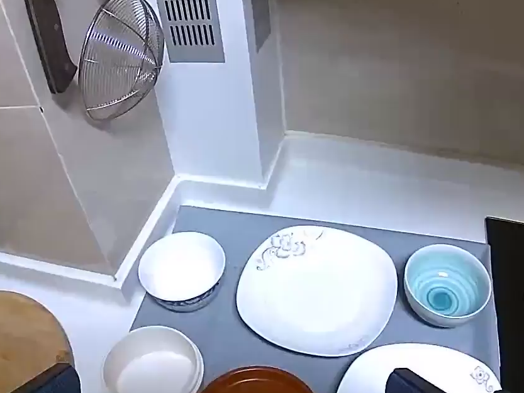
**Comparing the white flower-patterned plate located at 316,290 with the white bowl located at 180,270, which is smaller in real life?**
the white bowl

**If the robot picked up the white flower-patterned plate located at 316,290, which horizontal direction would it need to carry it to reach the white bowl located at 180,270?**
left

**I'm trying to figure out the layout here. Is the teal bowl located at 445,282 on the left or the right of the white flower-patterned plate located at 316,290 in the photo?**
right

